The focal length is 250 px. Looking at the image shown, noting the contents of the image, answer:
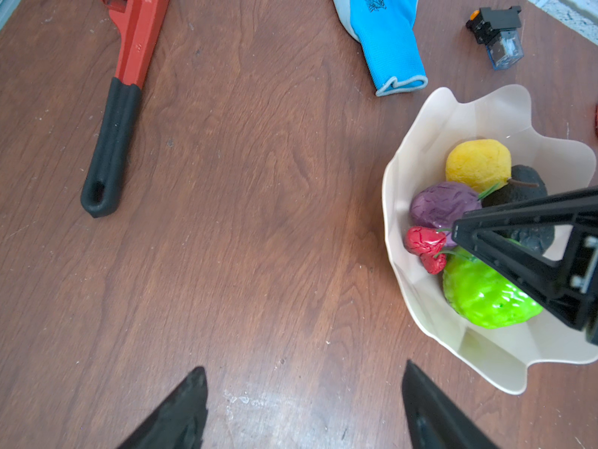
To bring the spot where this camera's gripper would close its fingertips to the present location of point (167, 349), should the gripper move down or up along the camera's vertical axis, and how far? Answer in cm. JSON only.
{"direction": "down", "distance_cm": 4.2}

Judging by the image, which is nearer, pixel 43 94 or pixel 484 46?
pixel 43 94

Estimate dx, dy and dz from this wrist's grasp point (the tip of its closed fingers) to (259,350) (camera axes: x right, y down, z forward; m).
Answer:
(-0.037, 0.050, 0.128)

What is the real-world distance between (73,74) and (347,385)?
0.356 meters

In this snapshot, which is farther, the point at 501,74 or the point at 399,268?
the point at 501,74

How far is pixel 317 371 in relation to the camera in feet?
0.744

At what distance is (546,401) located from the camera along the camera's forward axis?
27.0 cm

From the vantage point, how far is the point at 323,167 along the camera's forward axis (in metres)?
0.263

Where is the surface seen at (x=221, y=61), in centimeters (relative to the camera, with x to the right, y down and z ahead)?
(-7.8, -15.3, 26.0)

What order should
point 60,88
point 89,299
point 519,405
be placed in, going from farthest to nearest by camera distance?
point 519,405 > point 60,88 > point 89,299

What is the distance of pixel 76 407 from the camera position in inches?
7.46

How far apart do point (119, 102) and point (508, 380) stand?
37.9 cm

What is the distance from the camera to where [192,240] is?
225 mm

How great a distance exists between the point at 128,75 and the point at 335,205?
0.214m

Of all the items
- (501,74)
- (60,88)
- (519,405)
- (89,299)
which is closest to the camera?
(89,299)

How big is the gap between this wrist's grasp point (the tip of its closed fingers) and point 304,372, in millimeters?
150

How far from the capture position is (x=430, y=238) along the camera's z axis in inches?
8.32

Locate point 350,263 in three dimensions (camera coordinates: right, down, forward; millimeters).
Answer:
(52, 37, 250)

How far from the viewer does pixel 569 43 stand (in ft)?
1.295

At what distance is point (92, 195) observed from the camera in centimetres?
20.5

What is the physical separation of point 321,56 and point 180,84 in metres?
0.152

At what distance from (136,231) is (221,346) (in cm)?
11.6

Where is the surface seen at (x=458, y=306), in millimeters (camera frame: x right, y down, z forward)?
(141, 68, 217)

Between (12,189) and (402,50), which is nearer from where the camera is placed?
(12,189)

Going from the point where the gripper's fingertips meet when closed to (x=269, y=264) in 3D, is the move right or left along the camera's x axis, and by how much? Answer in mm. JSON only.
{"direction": "left", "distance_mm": 30}

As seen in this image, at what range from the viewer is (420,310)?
0.197 m

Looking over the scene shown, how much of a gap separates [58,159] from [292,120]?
0.669ft
